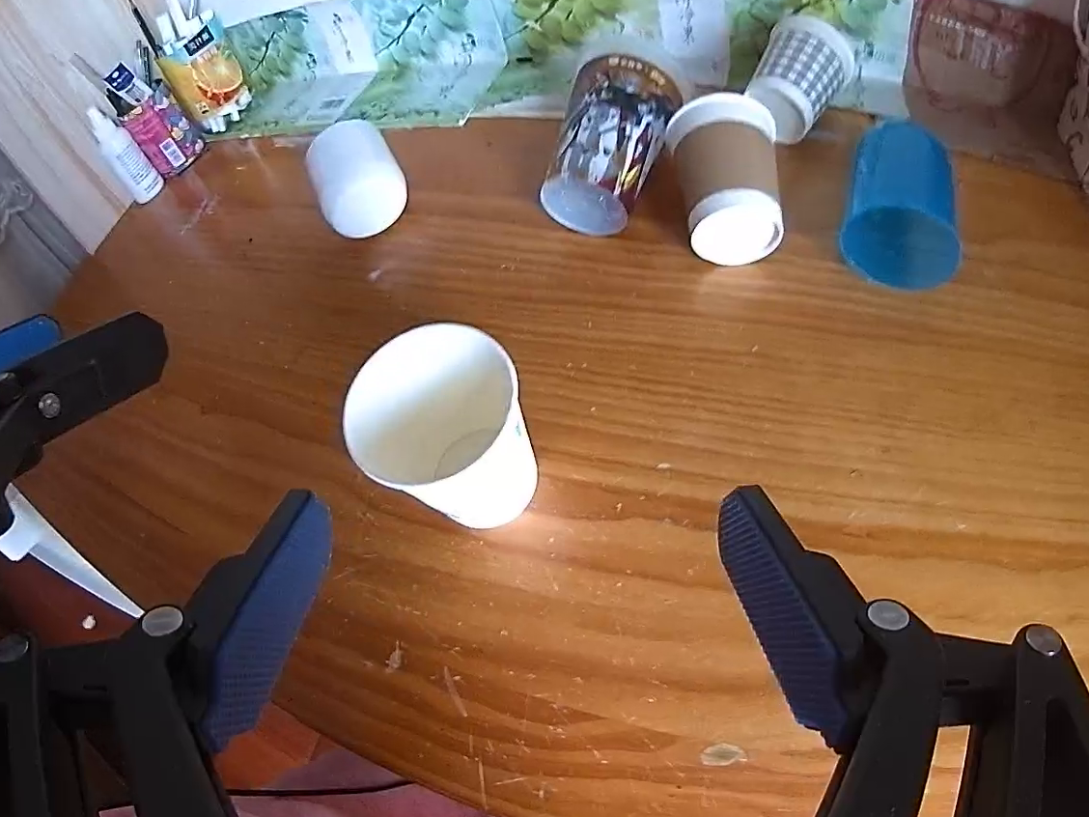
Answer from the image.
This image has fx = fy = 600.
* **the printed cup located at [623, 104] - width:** 2.3 inches
